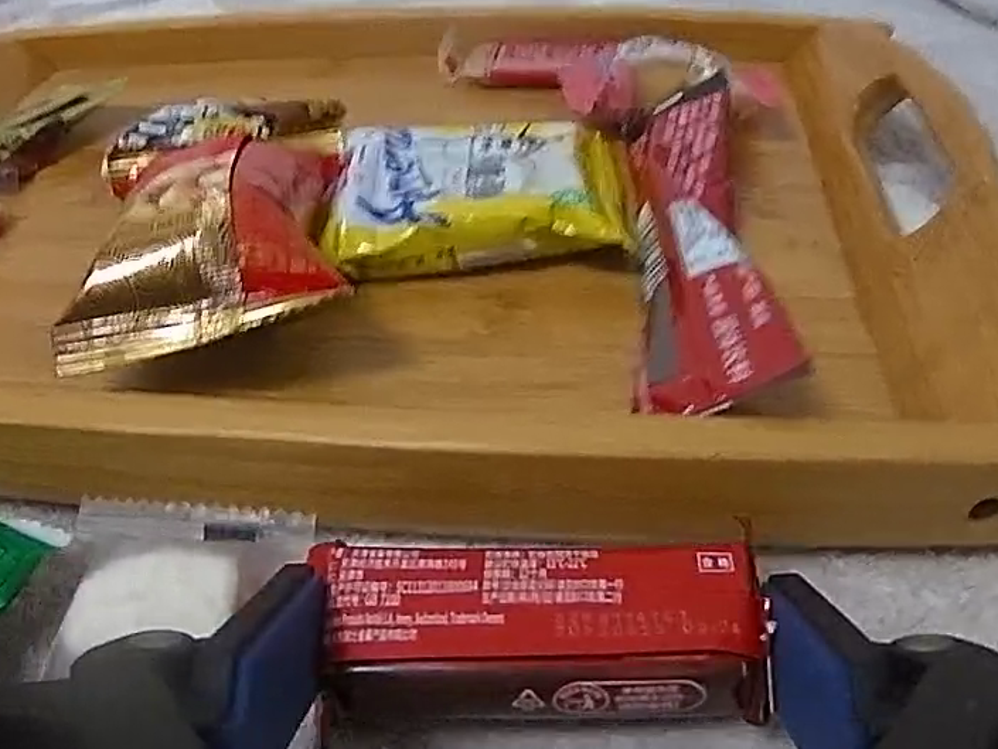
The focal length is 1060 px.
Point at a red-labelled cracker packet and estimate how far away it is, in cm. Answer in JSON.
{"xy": [513, 630], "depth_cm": 13.6}
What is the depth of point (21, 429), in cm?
18.4
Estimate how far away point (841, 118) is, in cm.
31.3
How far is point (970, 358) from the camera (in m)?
0.199
